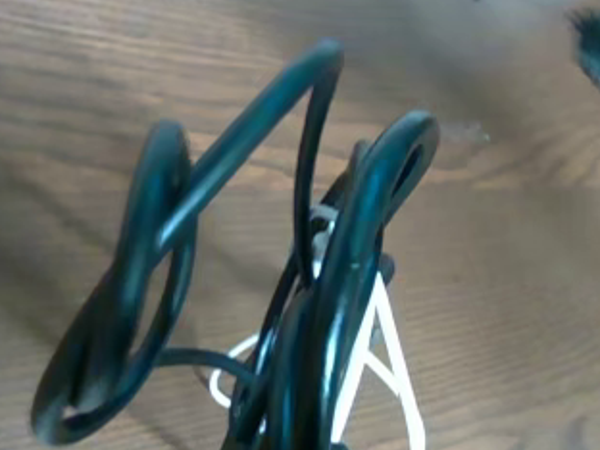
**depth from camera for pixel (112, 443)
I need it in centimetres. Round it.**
26 cm.

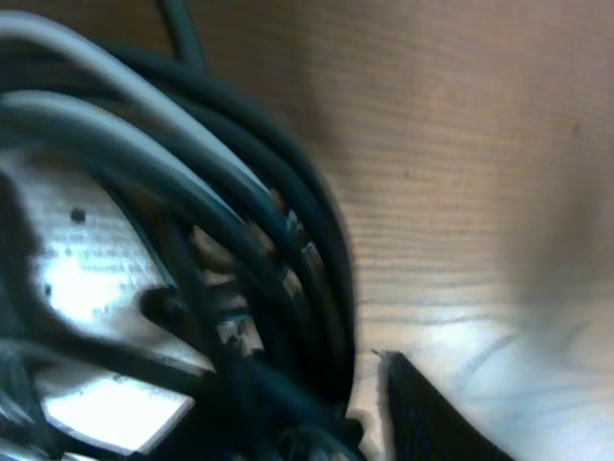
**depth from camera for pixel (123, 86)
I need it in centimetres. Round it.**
9 cm.

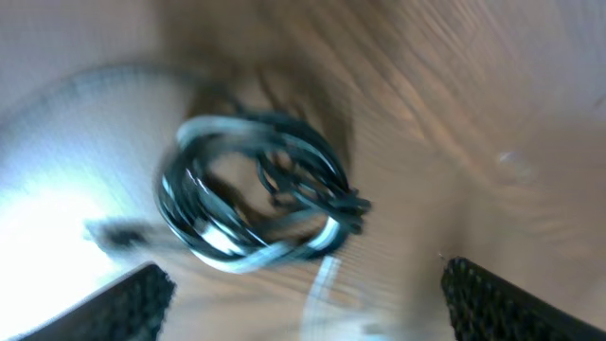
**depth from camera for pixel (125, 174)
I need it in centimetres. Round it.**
18 cm.

